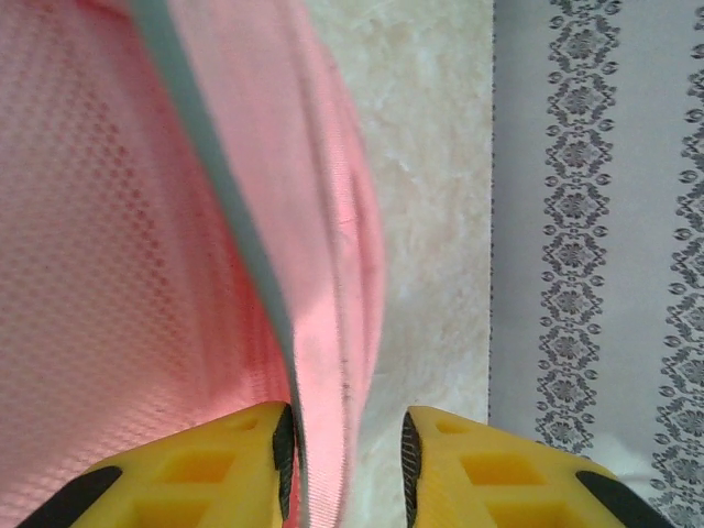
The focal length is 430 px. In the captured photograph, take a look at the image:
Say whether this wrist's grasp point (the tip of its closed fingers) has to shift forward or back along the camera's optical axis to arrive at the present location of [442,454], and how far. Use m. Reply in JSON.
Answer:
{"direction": "back", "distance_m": 0.025}

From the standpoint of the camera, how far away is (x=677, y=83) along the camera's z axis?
43.2cm

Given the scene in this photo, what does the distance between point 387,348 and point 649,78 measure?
0.396 metres

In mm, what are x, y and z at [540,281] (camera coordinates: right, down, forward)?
(252, 17, 554)

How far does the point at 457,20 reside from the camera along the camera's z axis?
40.5cm

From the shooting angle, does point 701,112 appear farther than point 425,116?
Yes

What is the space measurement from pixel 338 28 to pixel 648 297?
442mm

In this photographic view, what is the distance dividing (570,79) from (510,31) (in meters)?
0.097

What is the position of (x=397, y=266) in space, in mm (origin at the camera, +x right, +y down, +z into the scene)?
(44, -1, 363)

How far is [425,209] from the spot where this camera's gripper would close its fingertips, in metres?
0.316

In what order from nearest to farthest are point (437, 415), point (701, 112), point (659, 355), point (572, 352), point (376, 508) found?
point (437, 415)
point (376, 508)
point (701, 112)
point (659, 355)
point (572, 352)

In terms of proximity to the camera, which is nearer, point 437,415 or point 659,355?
point 437,415

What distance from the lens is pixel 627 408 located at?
0.514 m

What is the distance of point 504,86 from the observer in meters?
0.539

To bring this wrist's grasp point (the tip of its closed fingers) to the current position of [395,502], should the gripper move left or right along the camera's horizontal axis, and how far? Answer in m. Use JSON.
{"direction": "right", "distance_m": 0.046}

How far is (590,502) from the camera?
0.187 feet

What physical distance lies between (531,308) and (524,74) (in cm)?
29.4

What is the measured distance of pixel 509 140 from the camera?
0.547 meters

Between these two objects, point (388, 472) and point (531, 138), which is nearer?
point (388, 472)

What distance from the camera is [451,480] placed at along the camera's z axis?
62mm

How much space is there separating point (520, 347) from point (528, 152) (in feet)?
0.840

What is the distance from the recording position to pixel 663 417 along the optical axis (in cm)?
49.1

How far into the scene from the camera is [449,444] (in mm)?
72

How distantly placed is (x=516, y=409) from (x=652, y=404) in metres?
0.164

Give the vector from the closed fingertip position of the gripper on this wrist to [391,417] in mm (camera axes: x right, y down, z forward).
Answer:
(39, 96, 282)

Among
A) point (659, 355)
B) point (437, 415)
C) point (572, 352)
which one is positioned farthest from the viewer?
point (572, 352)

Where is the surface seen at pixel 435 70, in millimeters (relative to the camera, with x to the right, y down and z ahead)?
(80, -175, 383)
